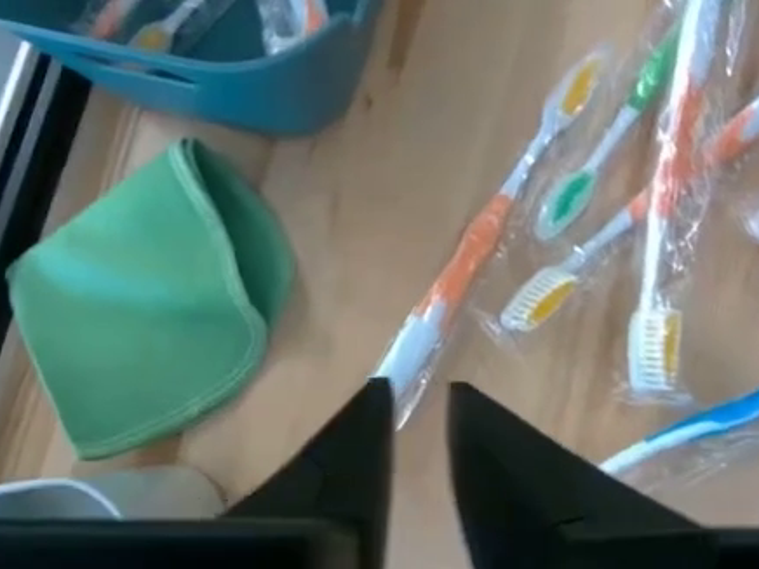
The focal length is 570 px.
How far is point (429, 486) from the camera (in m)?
0.22
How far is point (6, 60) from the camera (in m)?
1.26
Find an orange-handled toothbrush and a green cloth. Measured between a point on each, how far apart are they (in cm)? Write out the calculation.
Orange-handled toothbrush: pixel (463, 277), depth: about 22.6 cm
Green cloth: pixel (150, 298), depth: about 22.6 cm
Difference across the image: about 12.6 cm
Depth difference = 22.6 - 22.6 = 0.0 cm
Distance = sqrt(difference across the image^2 + depth difference^2) = sqrt(12.6^2 + 0.0^2) = 12.6 cm
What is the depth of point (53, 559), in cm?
3.4
